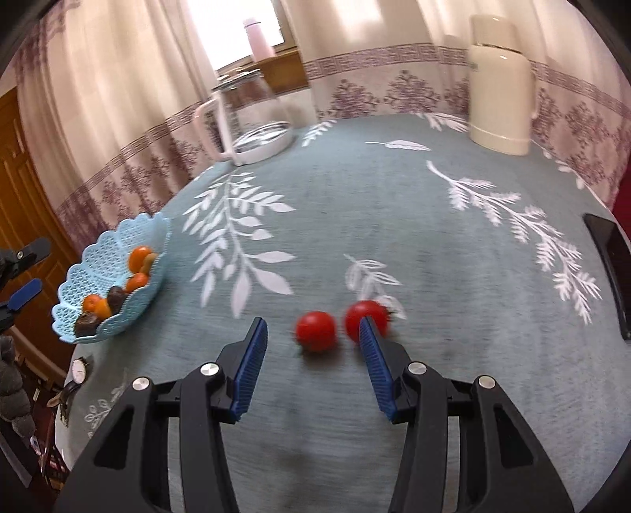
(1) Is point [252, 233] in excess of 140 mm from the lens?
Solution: yep
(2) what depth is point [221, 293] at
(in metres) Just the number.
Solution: 0.218
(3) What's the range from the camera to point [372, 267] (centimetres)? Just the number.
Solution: 19.5
